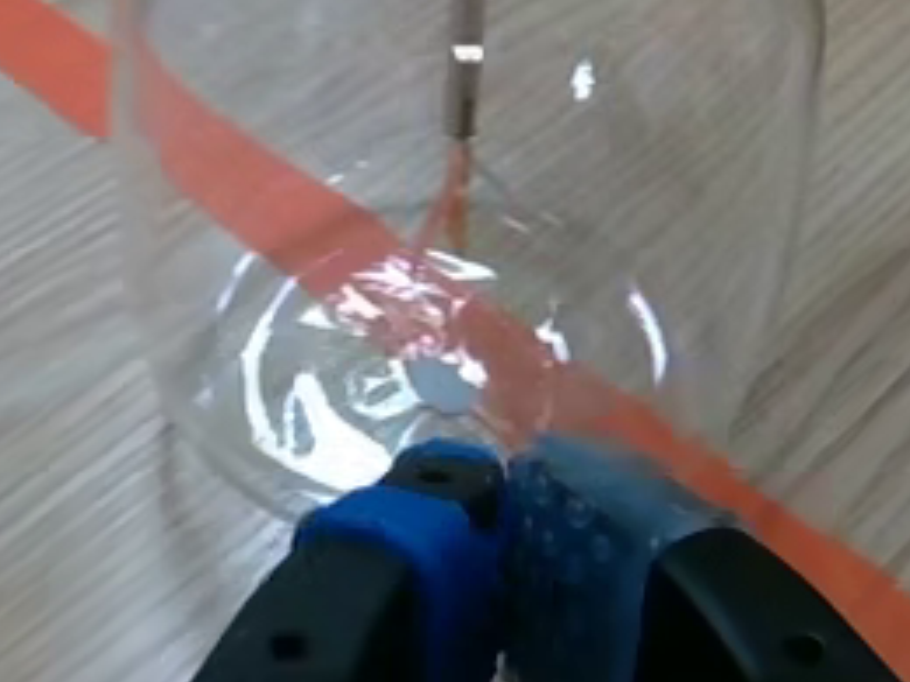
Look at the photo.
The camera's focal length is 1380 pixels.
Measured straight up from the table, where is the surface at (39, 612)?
It's 0.0 centimeters up.
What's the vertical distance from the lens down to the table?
It's 17.0 centimeters up.
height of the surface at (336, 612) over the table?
It's 8.6 centimeters up.
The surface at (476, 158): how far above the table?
Its height is 6.7 centimeters.
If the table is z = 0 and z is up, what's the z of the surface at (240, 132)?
Its height is 6.6 centimeters.
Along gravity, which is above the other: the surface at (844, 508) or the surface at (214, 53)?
It's the surface at (214, 53).
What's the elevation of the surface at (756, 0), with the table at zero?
Its height is 7.5 centimeters.
